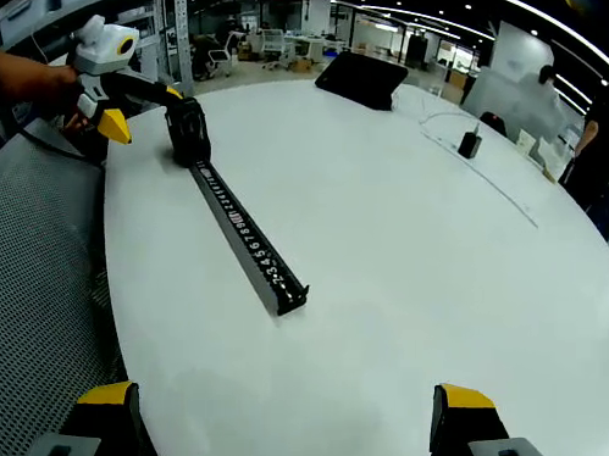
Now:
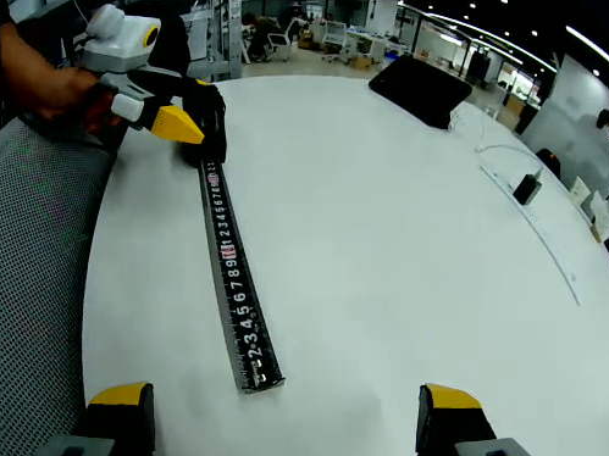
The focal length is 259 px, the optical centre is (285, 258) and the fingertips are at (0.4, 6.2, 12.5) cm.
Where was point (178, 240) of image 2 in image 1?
[186, 234]
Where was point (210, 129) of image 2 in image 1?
[196, 135]
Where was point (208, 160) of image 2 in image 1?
[196, 159]
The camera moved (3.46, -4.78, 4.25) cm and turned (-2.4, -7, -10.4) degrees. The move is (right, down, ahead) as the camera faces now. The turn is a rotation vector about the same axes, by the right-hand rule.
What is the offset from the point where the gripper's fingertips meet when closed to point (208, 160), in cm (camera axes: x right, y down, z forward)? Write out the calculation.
Match in image 1: (196, 159)
Lens distortion: significant, but it mostly cancels in the depth
With the camera's turn undone = (196, 159) rotated by (2.4, 7, 10.4) degrees = (248, 138)
Disparity in x = 248 - 208 = 40 px
Pixels from centre = 248 - 285 = -37 px
Depth = (focal length · move right - pixels from centre · move ahead) / disparity = (259 · 3.46 - (-37) · 4.25) / 40 = (896.14 - (-157.25)) / 40 = 1053.39 / 40 = 26.3 cm
Right of the camera ≈ -8.5 cm
Down from the camera ≈ -10.9 cm
Offset = (right, down, depth) - fingertips = (-8.5, -10.9, 26.3) - (0.4, 6.2, 12.5) = (-8.9, -17.1, 13.8) cm
Between the fingers? no
